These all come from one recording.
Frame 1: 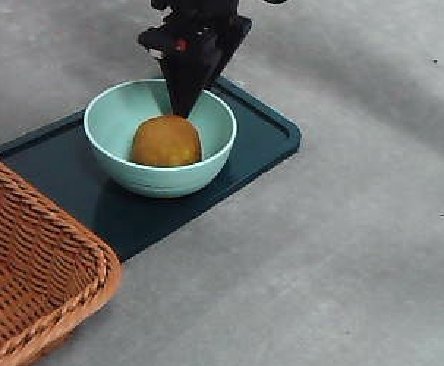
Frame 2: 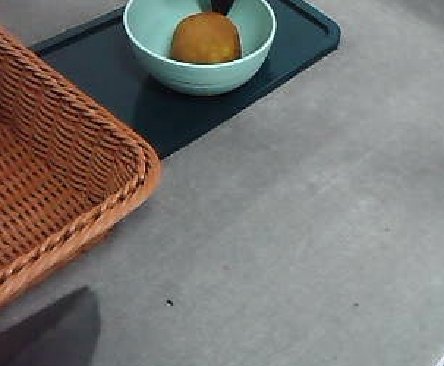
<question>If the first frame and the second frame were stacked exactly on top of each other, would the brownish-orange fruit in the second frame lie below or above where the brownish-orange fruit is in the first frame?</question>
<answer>above</answer>
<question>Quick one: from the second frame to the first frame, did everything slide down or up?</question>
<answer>down</answer>
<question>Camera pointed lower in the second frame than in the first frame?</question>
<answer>yes</answer>
